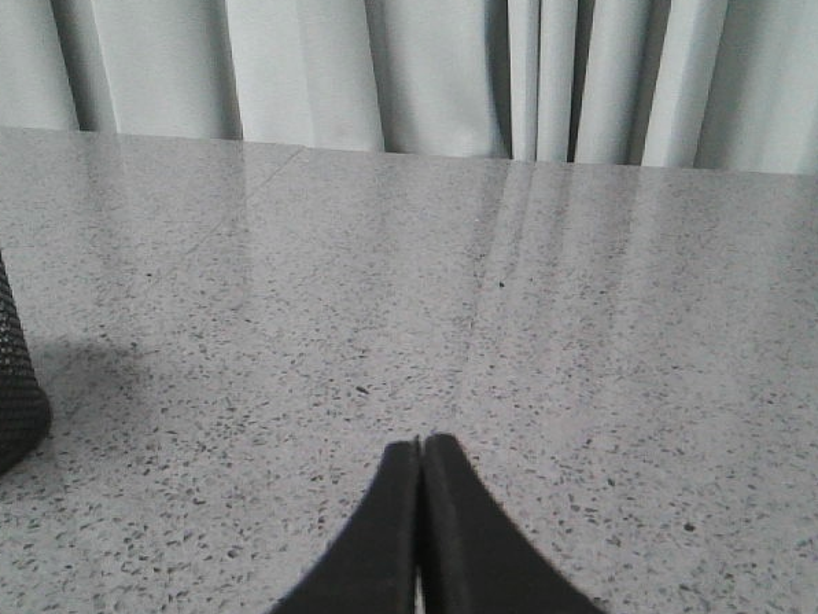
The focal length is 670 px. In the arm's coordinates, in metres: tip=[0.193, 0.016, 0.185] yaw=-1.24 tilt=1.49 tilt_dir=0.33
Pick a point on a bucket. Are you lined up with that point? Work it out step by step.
Bucket: pixel (0, 363)
Going straight down, the gripper lands: below the picture
Error right in the picture ≈ -0.136 m
Error up in the picture ≈ 0.100 m
Picture right, in the arm's axes = (cos(yaw), sin(yaw)) = (cos(-1.24), sin(-1.24)) = (0.325, -0.946)
Picture up, in the arm's axes = (-sin(yaw), cos(yaw)) = (0.946, 0.325)
Move = error right · picture right + error up · picture up = -0.136 · (0.325, -0.946) + 0.100 · (0.946, 0.325) = (0.050, 0.161) m
Goal = tip + move = (0.193, 0.016) + (0.050, 0.161) = (0.243, 0.177) m
Length of the move = √(0.050² + 0.161²) = 0.169 m
Lined up (within 0.02 m)? 0.169 ≥ 0.02, so no
